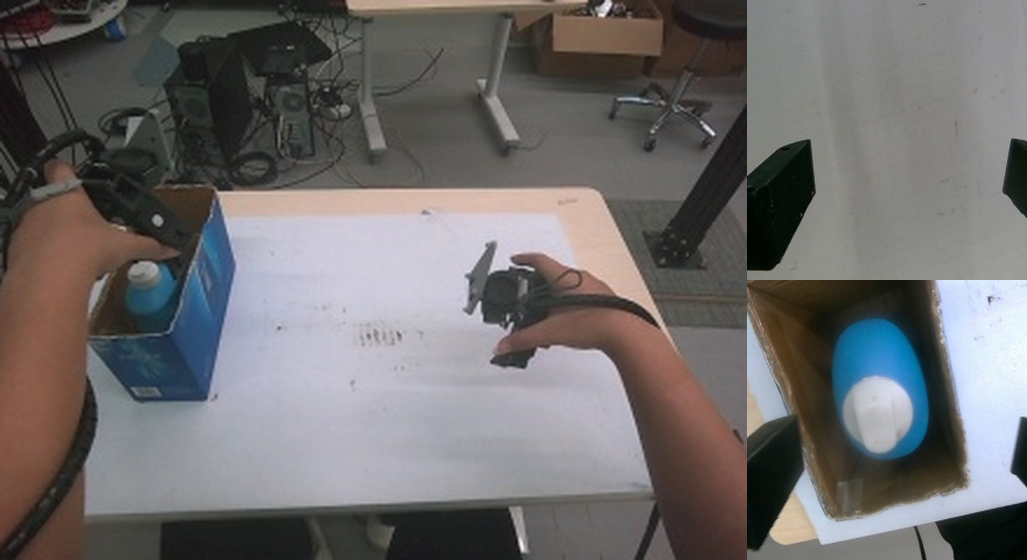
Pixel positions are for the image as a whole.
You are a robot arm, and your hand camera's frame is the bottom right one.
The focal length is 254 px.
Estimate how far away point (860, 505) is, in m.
0.172
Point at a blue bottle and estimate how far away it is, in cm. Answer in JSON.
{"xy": [880, 355], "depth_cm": 13.1}
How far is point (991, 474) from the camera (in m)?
0.325
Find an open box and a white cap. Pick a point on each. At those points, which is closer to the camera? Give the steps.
Open box: pixel (953, 425), depth: about 15.4 cm
White cap: pixel (878, 417), depth: about 10.9 cm
Depths: 10.9 < 15.4
Answer: white cap
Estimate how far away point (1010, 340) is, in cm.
28.2
